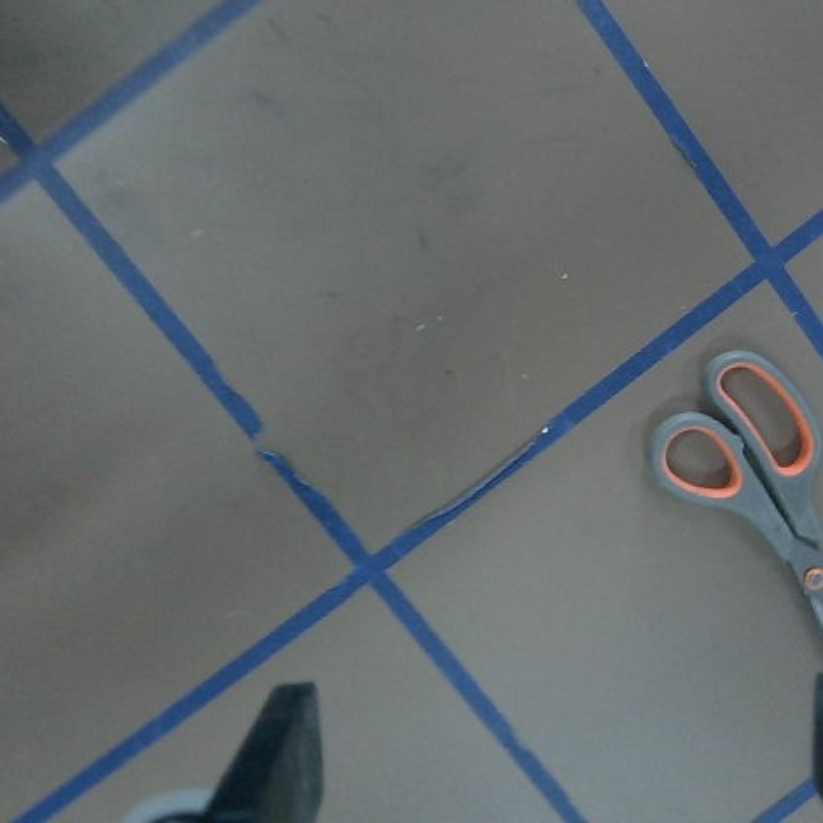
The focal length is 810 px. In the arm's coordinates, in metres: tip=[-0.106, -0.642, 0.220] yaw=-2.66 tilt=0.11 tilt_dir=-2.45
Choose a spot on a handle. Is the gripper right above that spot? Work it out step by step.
Handle: pixel (790, 480)
Spot straight below the gripper: (479, 487)
Error right in the picture: about 0.150 m
Error up in the picture: about 0.000 m
Picture right, in the arm's axes = (cos(yaw), sin(yaw)) = (cos(-2.66), sin(-2.66)) = (-0.886, -0.463)
Picture up, in the arm's axes = (-sin(yaw), cos(yaw)) = (0.463, -0.886)
Move = error right * picture right + error up * picture up = 0.150 * (-0.886, -0.463) + 0.000 * (0.463, -0.886) = (-0.133, -0.069) m
Target = tip + move = (-0.106, -0.642) + (-0.133, -0.069) = (-0.239, -0.711) m
Distance to move = sqrt((-0.133)^2 + (-0.069)^2) = 0.150 m
Lined up (within 0.02 m)? 0.150 >= 0.02, so no
